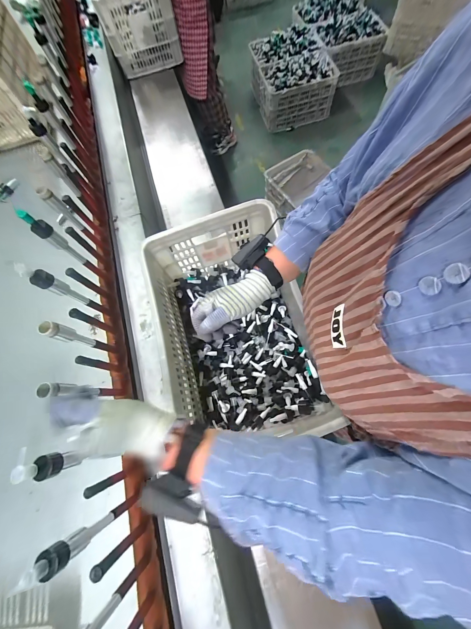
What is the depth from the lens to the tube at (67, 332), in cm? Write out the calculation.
Opposite edges: (38, 326), (96, 342)
Physical size across the line of sight: about 11.3 cm
Size in the image = sqrt((96 - 38)^2 + (342 - 326)^2) = 60 px
Focal length: about 240 px
Depth = focal length * physical size / size in the image = 240 * 11.3 / 60 = 45.2 cm
